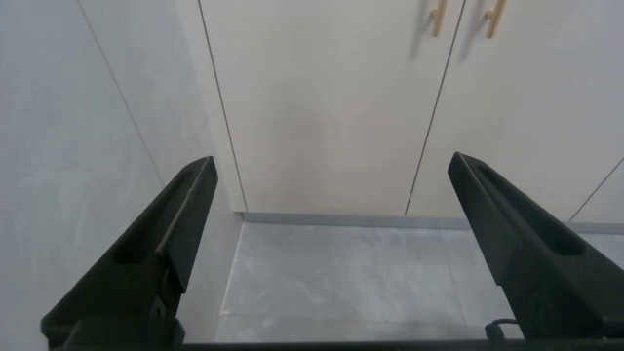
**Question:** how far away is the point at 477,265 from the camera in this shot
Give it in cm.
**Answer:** About 77.1 centimeters

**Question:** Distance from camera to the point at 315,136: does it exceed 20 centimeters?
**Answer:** Yep

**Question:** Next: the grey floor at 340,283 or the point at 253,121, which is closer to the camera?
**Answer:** The point at 253,121

